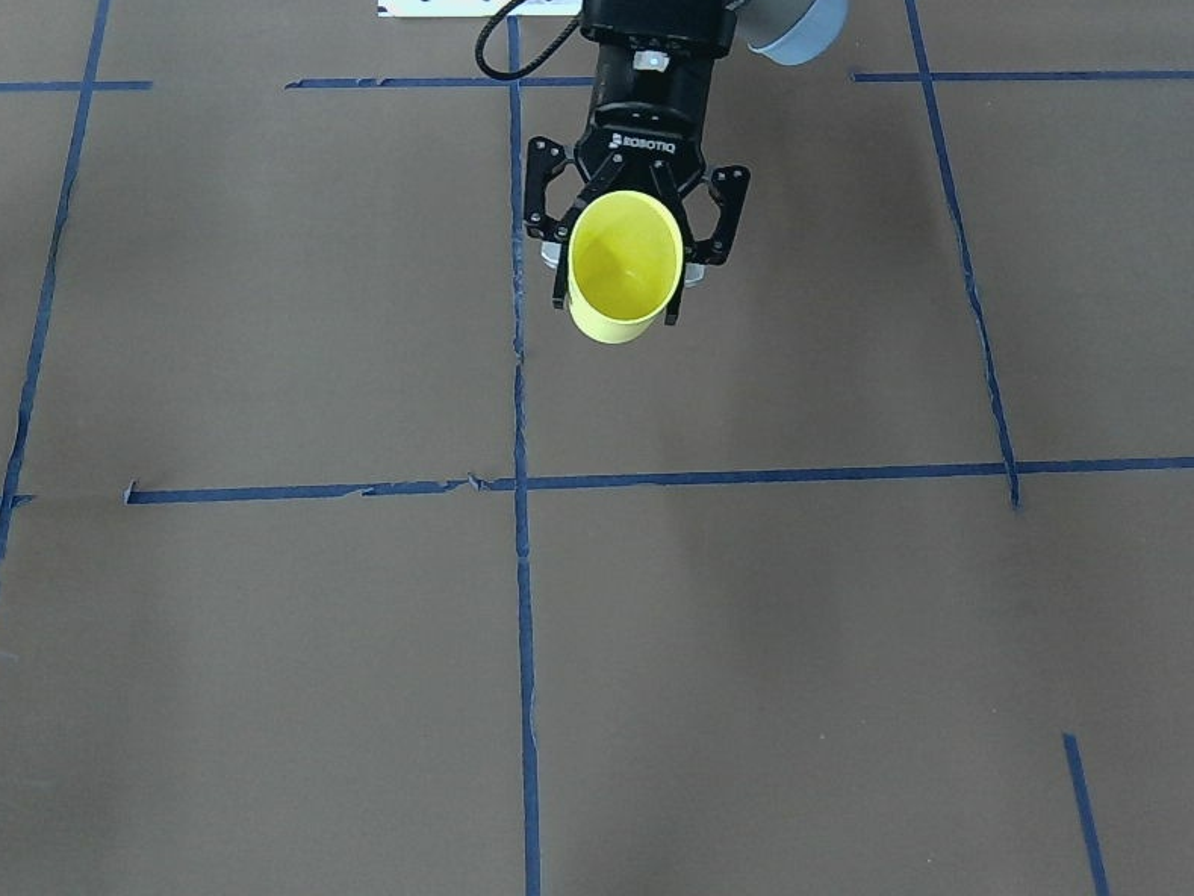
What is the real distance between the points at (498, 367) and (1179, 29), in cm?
78.2
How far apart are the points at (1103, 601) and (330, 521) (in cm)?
60.6
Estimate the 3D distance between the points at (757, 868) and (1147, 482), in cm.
44.2
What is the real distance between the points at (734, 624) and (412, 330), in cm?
35.6
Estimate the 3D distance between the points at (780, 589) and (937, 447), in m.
0.183
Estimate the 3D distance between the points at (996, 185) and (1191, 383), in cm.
24.2
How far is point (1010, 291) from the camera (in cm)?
92.7
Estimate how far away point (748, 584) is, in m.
0.809
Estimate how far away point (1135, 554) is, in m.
0.834
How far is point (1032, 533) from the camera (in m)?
0.837
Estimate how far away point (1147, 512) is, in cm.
84.8
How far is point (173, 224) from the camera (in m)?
0.918
